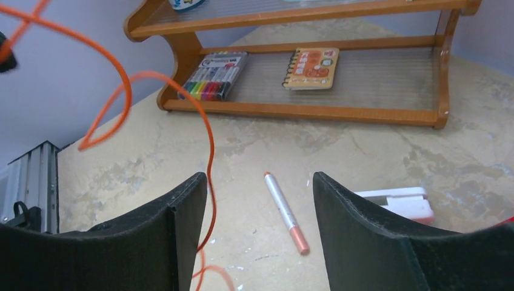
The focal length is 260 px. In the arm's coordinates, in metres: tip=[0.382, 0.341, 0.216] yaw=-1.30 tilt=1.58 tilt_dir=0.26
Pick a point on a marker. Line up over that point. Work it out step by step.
Marker: at (295, 233)
Going straight down, the gripper lands at: (310, 270)
Offset right in the picture ≈ -0.011 m
Offset up in the picture ≈ 0.042 m
Picture right, in the arm's axes = (cos(yaw), sin(yaw)) = (cos(-1.30), sin(-1.30)) = (0.267, -0.964)
Picture up, in the arm's axes = (-sin(yaw), cos(yaw)) = (0.964, 0.267)
Move = offset right × picture right + offset up × picture up = -0.011 × (0.267, -0.964) + 0.042 × (0.964, 0.267) = (0.038, 0.022) m
New position = tip + move = (0.382, 0.341) + (0.038, 0.022) = (0.420, 0.363) m
Distance to move = √(0.038² + 0.022²) = 0.044 m
Lined up before the move (within 0.02 m)? 0.044 ≥ 0.02, so no
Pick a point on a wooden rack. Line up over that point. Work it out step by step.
Wooden rack: at (263, 99)
Going straight down, the gripper lands at: (310, 270)
Offset right in the picture ≈ -0.045 m
Offset up in the picture ≈ 0.279 m
Picture right, in the arm's axes = (cos(yaw), sin(yaw)) = (cos(-1.30), sin(-1.30)) = (0.267, -0.964)
Picture up, in the arm's axes = (-sin(yaw), cos(yaw)) = (0.964, 0.267)
Move = offset right × picture right + offset up × picture up = -0.045 × (0.267, -0.964) + 0.279 × (0.964, 0.267) = (0.257, 0.118) m
New position = tip + move = (0.382, 0.341) + (0.257, 0.118) = (0.639, 0.459) m
Distance to move = √(0.257² + 0.118²) = 0.283 m
Lined up before the move (within 0.02 m)? 0.283 ≥ 0.02, so no
